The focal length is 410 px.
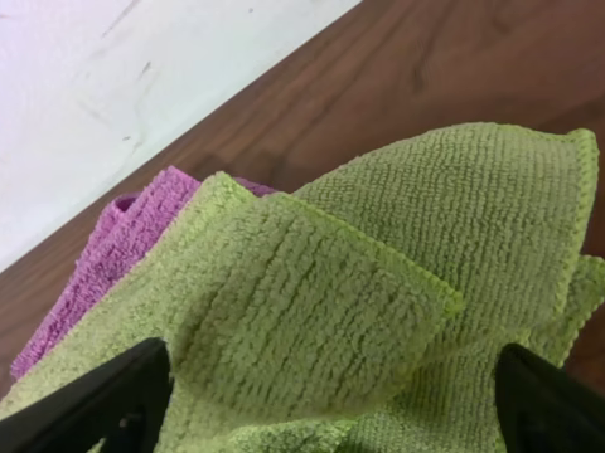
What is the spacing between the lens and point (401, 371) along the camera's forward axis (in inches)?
3.75

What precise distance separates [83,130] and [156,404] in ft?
0.62

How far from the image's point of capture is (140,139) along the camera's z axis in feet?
0.80

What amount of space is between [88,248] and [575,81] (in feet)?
0.73

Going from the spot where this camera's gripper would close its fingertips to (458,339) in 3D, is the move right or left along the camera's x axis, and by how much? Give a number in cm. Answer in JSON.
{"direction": "right", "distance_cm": 3.2}

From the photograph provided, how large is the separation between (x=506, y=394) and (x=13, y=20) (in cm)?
22.9

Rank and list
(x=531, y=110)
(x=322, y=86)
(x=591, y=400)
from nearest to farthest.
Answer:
(x=591, y=400), (x=531, y=110), (x=322, y=86)

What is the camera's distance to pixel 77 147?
24.0 cm

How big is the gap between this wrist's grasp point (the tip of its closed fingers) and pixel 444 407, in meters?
0.03

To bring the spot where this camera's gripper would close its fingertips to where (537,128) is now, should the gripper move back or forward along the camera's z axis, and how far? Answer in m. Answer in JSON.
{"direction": "forward", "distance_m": 0.040}

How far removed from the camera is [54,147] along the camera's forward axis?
23.6cm

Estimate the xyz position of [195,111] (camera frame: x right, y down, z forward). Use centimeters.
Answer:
(-6.0, -6.6, 23.8)

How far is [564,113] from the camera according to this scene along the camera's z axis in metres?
0.13

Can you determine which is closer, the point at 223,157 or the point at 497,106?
the point at 497,106

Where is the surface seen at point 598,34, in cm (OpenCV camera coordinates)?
(10.3, -6.7, 13.4)

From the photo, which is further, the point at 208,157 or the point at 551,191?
the point at 208,157

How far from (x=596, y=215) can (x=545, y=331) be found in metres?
0.05

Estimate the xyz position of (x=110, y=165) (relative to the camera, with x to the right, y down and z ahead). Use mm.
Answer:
(-116, -37, 255)

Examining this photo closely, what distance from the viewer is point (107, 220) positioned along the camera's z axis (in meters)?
0.20

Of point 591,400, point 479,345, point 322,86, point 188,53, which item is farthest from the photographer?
point 188,53

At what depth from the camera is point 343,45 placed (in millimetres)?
192

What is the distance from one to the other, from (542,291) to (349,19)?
15.8cm

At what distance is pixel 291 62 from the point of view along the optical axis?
207 mm

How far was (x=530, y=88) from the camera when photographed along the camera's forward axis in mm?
140

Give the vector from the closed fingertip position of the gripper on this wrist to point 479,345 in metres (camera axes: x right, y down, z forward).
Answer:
(0.037, -0.005, 0.002)

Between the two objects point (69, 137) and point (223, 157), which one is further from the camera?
point (69, 137)
